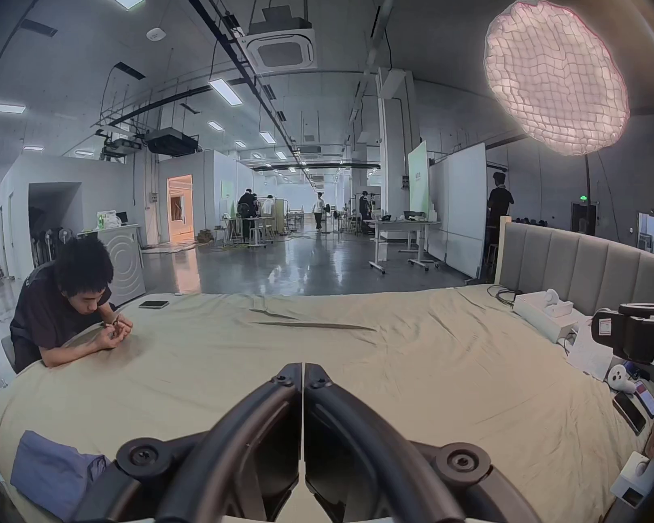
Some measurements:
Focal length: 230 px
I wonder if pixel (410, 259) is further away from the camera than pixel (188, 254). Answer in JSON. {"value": false}
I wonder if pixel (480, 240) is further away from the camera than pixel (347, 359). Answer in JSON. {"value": true}
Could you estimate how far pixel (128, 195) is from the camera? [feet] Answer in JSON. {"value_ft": 17.0}
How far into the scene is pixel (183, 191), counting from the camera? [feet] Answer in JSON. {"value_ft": 21.0}
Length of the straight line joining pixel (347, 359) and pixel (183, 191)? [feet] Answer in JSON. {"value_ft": 26.1}
